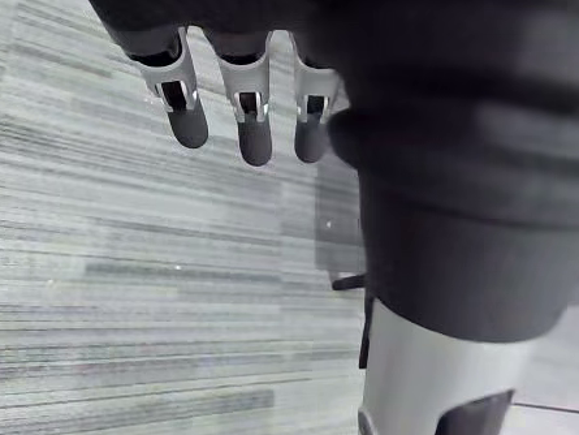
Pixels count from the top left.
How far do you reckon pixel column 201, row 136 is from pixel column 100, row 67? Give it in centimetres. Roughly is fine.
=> 53
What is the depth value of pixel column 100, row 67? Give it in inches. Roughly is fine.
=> 24
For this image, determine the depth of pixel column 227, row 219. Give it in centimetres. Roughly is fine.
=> 68
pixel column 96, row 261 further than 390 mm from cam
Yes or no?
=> yes
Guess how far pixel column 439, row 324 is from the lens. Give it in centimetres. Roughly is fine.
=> 7
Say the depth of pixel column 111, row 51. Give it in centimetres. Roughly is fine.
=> 62
